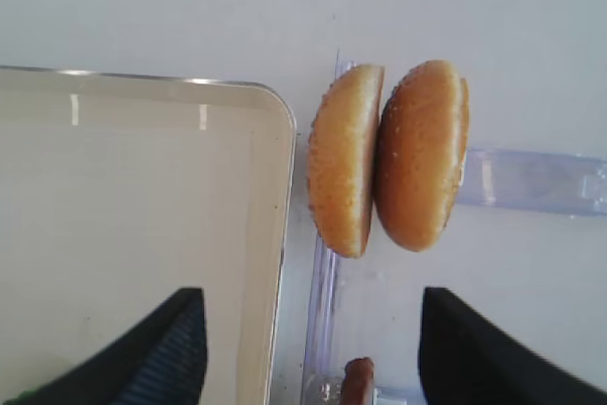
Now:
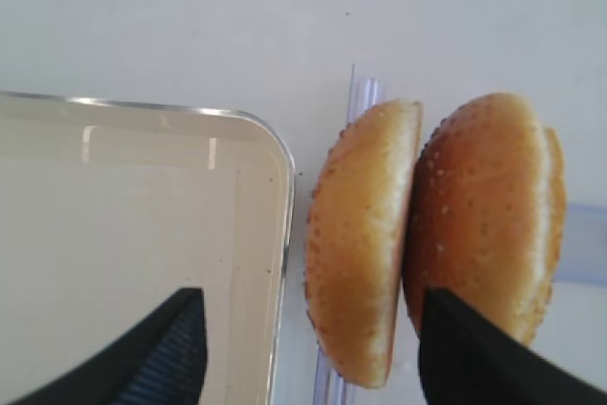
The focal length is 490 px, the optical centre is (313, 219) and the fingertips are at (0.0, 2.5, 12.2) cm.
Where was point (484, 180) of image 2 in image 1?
[420, 107]
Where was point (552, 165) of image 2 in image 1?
[462, 97]
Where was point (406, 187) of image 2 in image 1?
[372, 111]
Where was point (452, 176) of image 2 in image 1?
[402, 109]
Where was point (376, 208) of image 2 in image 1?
[353, 121]
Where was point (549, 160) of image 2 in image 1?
[460, 94]
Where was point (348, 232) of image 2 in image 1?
[336, 137]
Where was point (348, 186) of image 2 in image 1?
[336, 110]
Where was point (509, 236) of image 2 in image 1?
[435, 139]
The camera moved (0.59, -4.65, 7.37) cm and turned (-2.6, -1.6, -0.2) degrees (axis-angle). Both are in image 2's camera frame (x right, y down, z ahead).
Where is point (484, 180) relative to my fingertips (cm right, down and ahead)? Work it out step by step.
Same point in image 1: (420, 107)
Lens distortion: small
With the camera's turn undone = (420, 107) rotated by (2.6, 1.6, 0.2) degrees = (436, 83)
Disparity in y = 83 - 180 = -97 px
Pixels from centre = 83 - 219 = -136 px
Depth = (focal length * move down - pixels from centre * move ahead) / disparity = (490 * (-4.65) - (-136) * 7.37) / (-97) = (-2278.5 - (-1002.32)) / (-97) = -1276.18 / (-97) = 13.2 cm
Right of the camera = (x - centre x) * depth / focal length = (484 - 313) * 13.2 / 490 = 4.6 cm
Down from the camera = (y - centre y) * depth / focal length = (180 - 219) * 13.2 / 490 = -1.1 cm
From the fingertips = (right, down, depth) - fingertips = (4.6, -1.1, 13.2) - (0.0, 2.5, 12.2) = (4.6, -3.6, 1.0) cm
Between the fingers? no
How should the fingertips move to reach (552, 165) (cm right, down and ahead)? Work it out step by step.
Same point in image 1: (462, 97)
Lens distortion: small
With the camera's turn undone = (462, 97) rotated by (2.6, 1.6, 0.2) degrees = (480, 72)
Disparity in y = 72 - 165 = -93 px
Pixels from centre = 72 - 219 = -147 px
Depth = (focal length * move down - pixels from centre * move ahead) / disparity = (490 * (-4.65) - (-147) * 7.37) / (-93) = (-2278.5 - (-1083.39)) / (-93) = -1195.11 / (-93) = 12.9 cm
Right of the camera = (x - centre x) * depth / focal length = (552 - 313) * 12.9 / 490 = 6.3 cm
Down from the camera = (y - centre y) * depth / focal length = (165 - 219) * 12.9 / 490 = -1.4 cm
From the fingertips = (right, down, depth) - fingertips = (6.3, -1.4, 12.9) - (0.0, 2.5, 12.2) = (6.3, -3.9, 0.7) cm
Between the fingers? no
